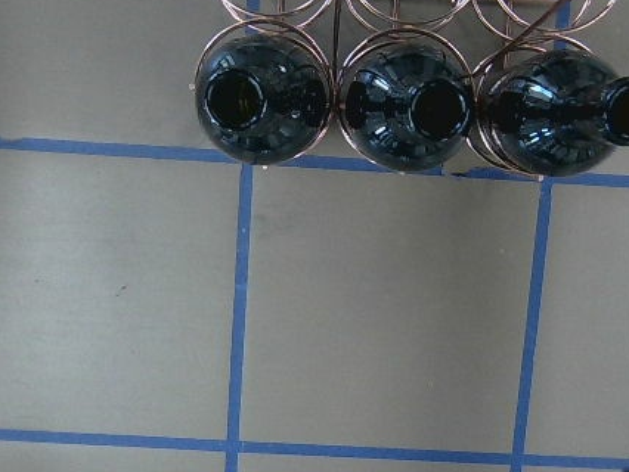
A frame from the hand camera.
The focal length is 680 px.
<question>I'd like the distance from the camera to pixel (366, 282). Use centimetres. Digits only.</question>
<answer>55.0</answer>
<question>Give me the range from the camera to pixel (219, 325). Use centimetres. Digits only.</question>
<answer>56.1</answer>
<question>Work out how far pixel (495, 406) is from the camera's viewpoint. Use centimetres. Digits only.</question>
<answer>56.2</answer>
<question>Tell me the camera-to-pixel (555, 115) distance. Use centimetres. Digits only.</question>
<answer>34.5</answer>
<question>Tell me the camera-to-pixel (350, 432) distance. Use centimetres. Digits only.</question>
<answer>57.0</answer>
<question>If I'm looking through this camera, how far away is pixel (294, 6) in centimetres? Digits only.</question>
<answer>52.1</answer>
